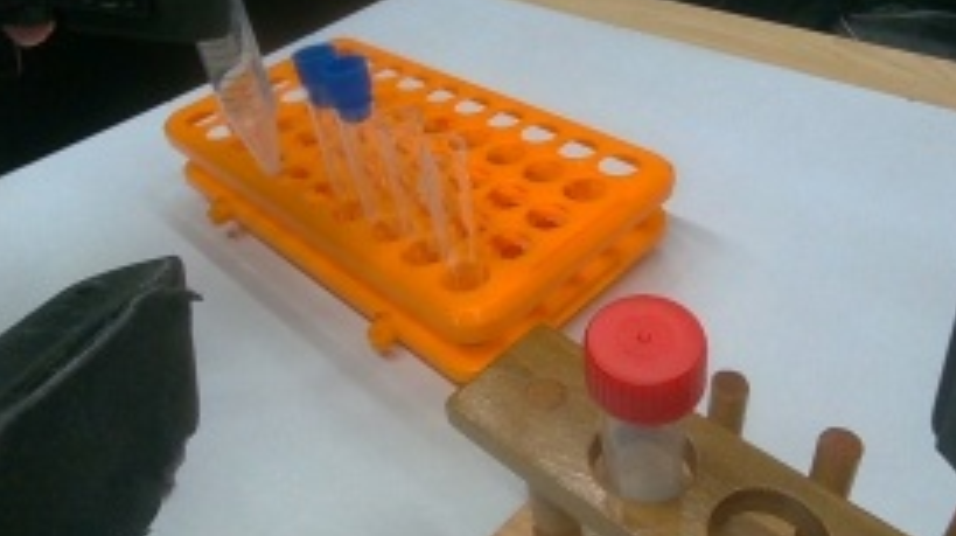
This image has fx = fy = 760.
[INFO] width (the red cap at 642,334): 19 millimetres
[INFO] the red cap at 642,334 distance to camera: 129 millimetres
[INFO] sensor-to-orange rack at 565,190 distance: 312 millimetres
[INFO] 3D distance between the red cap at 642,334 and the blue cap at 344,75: 163 millimetres
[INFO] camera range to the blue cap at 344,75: 255 millimetres
